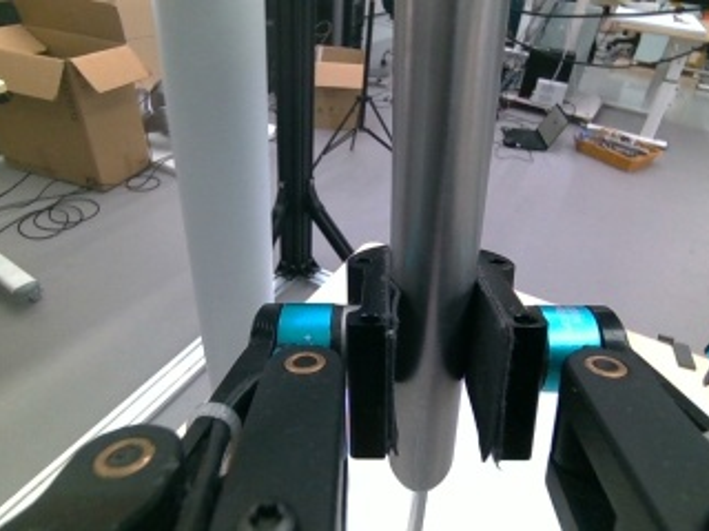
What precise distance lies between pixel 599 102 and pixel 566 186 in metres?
1.476

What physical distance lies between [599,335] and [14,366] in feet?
5.041

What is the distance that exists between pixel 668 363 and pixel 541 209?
5.599 ft

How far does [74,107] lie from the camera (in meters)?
1.803

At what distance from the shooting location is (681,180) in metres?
2.558

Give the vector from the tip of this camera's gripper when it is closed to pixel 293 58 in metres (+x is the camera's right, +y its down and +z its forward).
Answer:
(-0.169, -0.536, 1.119)

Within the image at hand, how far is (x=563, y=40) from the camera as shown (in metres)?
3.198

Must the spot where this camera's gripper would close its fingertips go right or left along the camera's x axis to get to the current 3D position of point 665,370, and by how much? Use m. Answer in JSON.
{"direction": "right", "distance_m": 0.367}

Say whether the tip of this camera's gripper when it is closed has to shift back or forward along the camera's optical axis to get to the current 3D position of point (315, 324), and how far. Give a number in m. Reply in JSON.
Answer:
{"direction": "back", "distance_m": 0.028}

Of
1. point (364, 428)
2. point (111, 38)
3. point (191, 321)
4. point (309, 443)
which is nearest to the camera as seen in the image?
point (309, 443)

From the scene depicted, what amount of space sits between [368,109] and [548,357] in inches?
117.28

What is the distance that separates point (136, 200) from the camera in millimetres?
1983

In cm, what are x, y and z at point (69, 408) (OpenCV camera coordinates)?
(-68.7, 34.6, 119.2)

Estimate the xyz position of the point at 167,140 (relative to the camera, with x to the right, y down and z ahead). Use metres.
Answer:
(-0.876, -0.588, 2.301)

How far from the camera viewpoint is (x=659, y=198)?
236.6cm

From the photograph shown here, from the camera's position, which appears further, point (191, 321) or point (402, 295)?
point (191, 321)

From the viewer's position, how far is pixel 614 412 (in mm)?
58

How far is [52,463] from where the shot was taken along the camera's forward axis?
1.079 meters

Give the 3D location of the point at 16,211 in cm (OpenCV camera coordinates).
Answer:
(-126.8, -20.4, 186.5)

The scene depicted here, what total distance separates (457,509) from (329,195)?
1.809 m

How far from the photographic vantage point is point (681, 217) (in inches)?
86.99

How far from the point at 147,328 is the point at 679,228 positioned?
2.226 metres

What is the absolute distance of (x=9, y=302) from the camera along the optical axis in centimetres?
146.8

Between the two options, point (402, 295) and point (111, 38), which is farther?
point (111, 38)

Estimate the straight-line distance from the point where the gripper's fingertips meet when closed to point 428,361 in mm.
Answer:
22

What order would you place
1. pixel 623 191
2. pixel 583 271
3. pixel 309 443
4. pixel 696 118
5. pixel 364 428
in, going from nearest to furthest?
pixel 309 443 < pixel 364 428 < pixel 583 271 < pixel 623 191 < pixel 696 118
